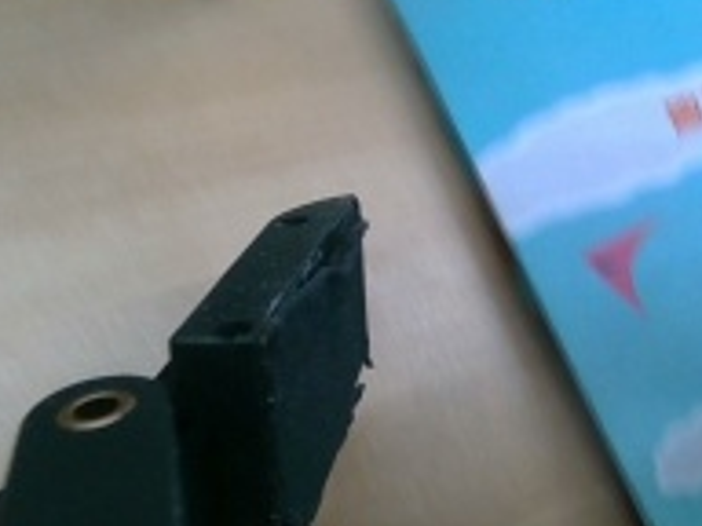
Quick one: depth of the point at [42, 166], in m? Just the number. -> 0.141
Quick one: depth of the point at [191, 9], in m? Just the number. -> 0.160
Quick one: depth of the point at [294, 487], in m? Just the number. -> 0.075
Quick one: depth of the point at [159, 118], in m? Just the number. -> 0.146
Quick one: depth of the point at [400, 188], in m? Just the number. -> 0.140
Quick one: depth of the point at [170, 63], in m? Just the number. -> 0.152
